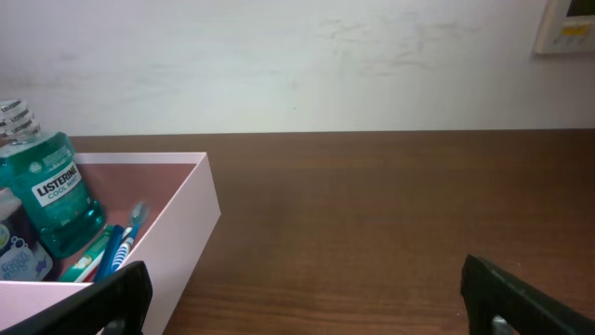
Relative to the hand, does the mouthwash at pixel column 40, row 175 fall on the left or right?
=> left
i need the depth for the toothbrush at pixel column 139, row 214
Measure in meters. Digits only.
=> 0.393
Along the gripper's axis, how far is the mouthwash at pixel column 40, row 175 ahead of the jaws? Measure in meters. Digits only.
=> 0.201
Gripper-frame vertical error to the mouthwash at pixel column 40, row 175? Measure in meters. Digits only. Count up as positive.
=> -0.064
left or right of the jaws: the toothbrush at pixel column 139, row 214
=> left
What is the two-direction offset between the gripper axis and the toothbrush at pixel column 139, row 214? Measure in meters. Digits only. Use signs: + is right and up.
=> [-0.205, -0.149]
